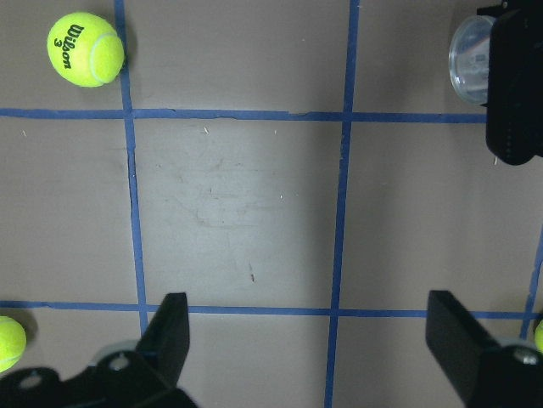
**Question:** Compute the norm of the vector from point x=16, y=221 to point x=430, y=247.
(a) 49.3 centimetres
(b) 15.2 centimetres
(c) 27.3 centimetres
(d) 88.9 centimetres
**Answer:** (a)

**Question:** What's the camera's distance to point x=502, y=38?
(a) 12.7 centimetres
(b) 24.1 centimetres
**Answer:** (b)

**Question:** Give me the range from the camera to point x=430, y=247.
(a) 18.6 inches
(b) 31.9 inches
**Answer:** (a)

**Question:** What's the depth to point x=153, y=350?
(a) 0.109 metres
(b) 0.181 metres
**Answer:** (a)

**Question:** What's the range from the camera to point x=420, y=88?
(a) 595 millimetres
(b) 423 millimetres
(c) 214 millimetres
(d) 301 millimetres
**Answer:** (b)

